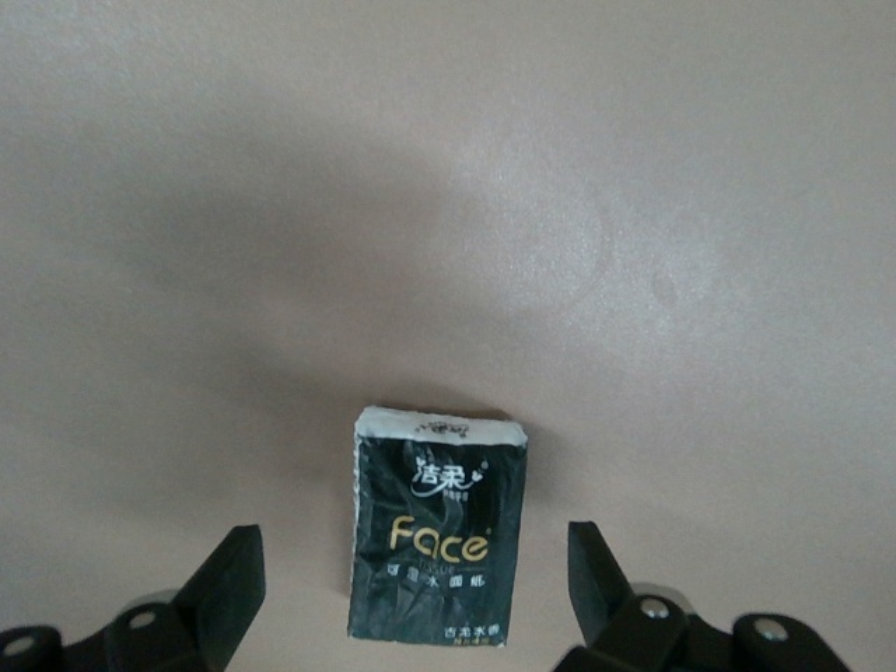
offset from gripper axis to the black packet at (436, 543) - 0.6 centimeters right / 0.0 centimeters down
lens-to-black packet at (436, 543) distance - 15.9 centimeters
